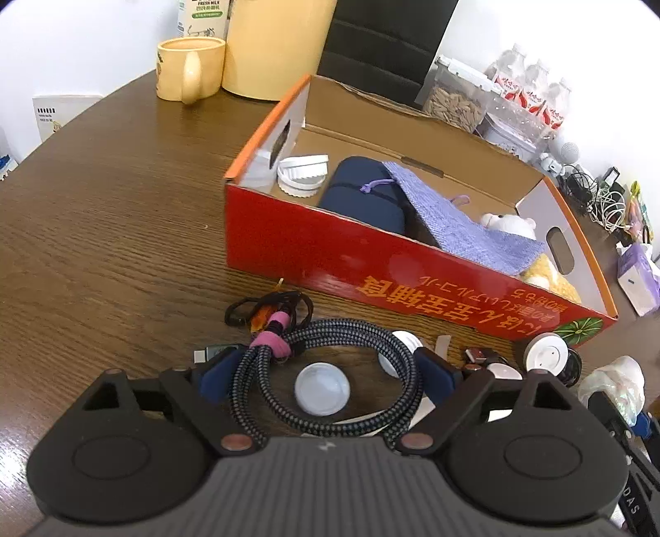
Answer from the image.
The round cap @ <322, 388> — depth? 15.7 centimetres
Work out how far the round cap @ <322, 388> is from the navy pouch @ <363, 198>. 14.2 centimetres
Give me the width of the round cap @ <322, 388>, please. 3.0 centimetres
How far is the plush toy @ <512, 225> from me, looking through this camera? 24.2 centimetres
